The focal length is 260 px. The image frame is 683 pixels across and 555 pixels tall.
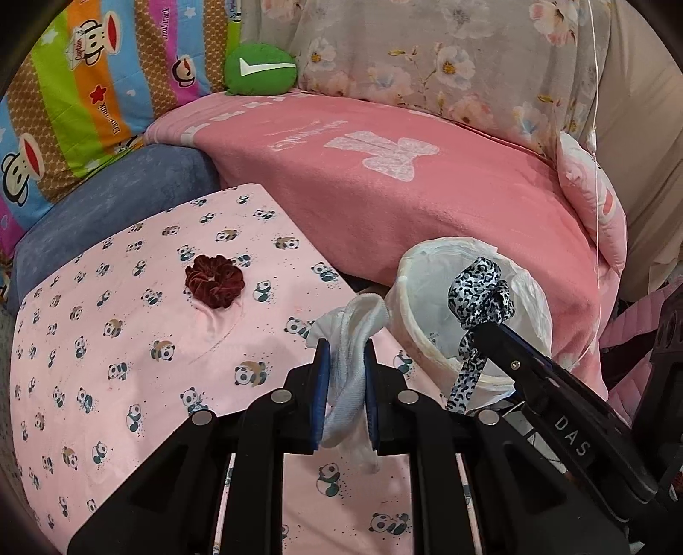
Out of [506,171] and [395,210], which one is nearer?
[395,210]

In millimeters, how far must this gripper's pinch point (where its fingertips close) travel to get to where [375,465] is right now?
137

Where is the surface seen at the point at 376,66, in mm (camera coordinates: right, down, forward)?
(114, -836, 774)

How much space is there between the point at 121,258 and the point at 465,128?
1.122 m

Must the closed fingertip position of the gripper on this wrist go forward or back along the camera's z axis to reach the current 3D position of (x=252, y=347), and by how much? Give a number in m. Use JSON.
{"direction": "forward", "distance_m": 0.129}

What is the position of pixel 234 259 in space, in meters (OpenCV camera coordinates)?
(-0.156, -0.028, 0.338)

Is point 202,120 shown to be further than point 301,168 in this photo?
Yes

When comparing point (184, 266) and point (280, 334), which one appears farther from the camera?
point (184, 266)

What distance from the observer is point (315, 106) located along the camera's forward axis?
0.769 meters

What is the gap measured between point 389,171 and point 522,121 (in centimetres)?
68.9

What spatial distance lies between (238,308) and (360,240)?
0.967 ft

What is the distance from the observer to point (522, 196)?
1.594 feet

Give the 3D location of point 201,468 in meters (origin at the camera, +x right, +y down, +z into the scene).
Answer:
(-0.037, 0.048, 0.046)

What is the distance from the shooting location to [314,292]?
31.5cm

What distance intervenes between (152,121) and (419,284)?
3.604 ft

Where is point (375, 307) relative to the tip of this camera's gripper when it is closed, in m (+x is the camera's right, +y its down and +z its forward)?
(0.014, -0.021, 0.004)

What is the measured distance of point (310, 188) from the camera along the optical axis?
502mm

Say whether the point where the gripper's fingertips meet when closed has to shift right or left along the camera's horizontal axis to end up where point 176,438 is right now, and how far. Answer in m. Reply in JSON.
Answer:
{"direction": "left", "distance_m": 0.048}

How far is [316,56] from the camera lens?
81.6cm

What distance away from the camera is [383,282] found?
547 mm

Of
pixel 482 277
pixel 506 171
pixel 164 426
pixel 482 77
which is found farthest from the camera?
pixel 482 77

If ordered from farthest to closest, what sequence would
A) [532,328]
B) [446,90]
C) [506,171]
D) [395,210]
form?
[446,90]
[506,171]
[395,210]
[532,328]

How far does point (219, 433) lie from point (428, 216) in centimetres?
43.0

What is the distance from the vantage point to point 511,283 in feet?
1.182

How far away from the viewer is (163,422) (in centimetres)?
18.8

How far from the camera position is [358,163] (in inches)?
18.24

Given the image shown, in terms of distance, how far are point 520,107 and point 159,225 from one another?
109.8 centimetres
